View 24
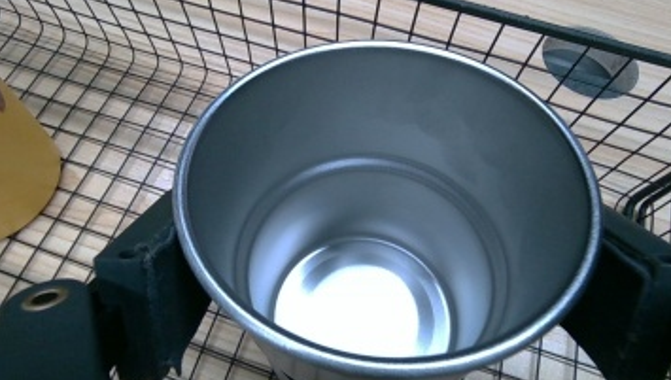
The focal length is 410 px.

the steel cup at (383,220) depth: 12.4 cm
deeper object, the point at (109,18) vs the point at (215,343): the point at (109,18)
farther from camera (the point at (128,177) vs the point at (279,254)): the point at (128,177)
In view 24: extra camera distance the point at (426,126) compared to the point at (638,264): 3.2 cm
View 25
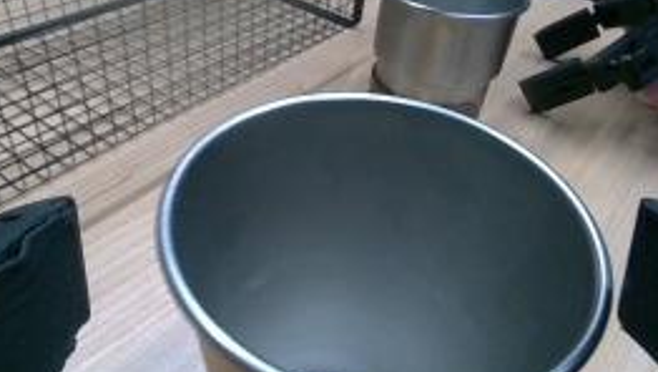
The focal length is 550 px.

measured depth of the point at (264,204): 14.4 cm
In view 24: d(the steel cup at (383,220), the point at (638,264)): 6.8 cm
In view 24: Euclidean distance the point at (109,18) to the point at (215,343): 17.8 cm
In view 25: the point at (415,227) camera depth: 15.5 cm
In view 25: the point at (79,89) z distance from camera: 32.9 cm
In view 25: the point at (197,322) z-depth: 8.4 cm
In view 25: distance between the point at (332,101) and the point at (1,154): 22.0 cm
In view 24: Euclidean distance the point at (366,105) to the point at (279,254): 4.9 cm
